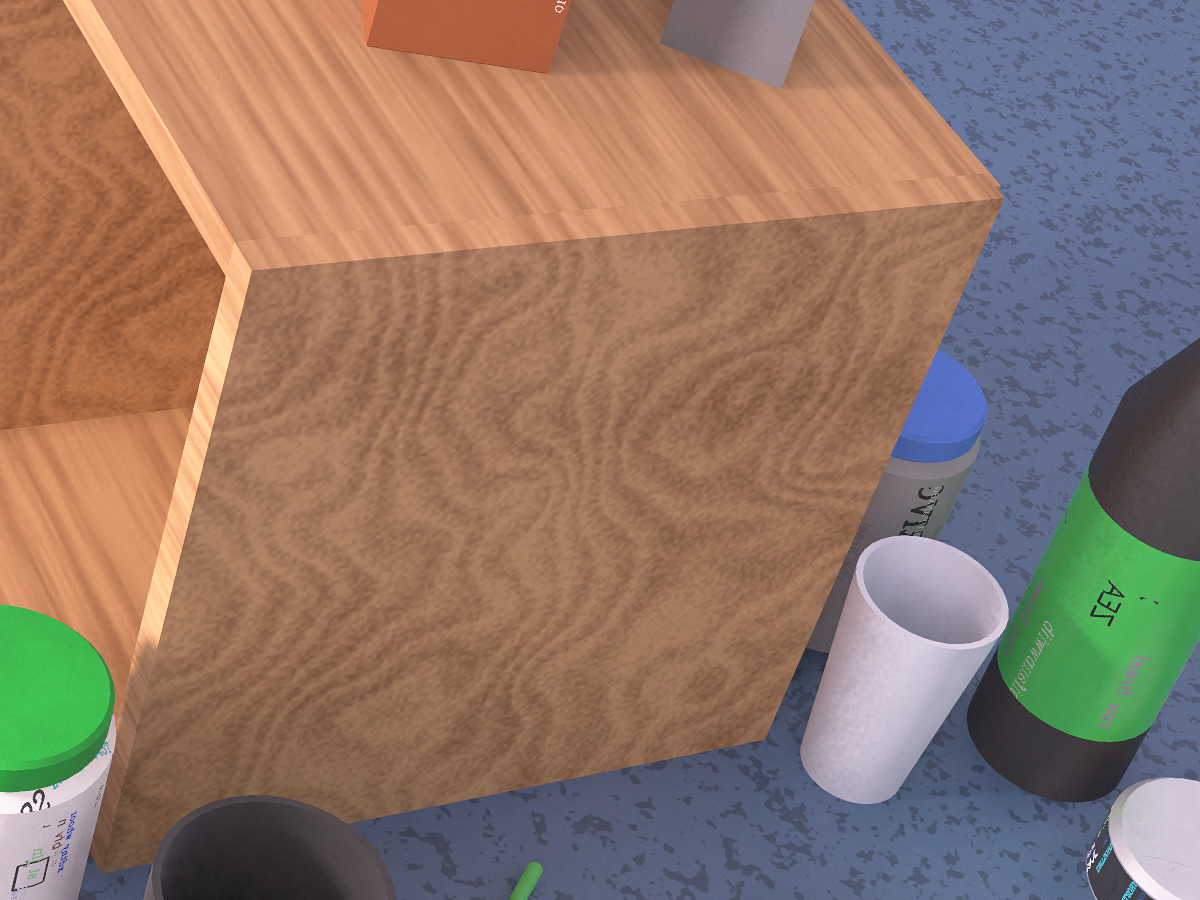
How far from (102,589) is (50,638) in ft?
0.675

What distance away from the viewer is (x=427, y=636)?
1150 millimetres

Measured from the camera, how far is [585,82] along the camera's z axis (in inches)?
43.73

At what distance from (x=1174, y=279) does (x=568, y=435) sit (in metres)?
0.675

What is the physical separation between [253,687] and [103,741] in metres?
0.100

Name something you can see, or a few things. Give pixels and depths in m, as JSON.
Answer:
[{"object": "cup", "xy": [897, 668], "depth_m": 1.240}]

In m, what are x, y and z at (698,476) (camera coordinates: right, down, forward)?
(0.038, 0.010, 1.160)

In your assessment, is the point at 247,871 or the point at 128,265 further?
the point at 128,265

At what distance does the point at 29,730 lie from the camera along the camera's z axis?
3.323 feet

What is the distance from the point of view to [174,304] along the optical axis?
1.305 metres

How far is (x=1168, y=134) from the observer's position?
180.5 centimetres

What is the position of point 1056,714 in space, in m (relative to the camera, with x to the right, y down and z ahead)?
(0.198, 0.115, 1.307)

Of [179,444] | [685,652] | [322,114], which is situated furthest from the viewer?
[179,444]

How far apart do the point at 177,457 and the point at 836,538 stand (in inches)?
11.81

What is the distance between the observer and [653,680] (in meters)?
1.243

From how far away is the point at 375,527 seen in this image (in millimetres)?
1091

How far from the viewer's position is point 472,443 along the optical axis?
1.083 metres

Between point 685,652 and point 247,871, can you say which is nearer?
point 247,871
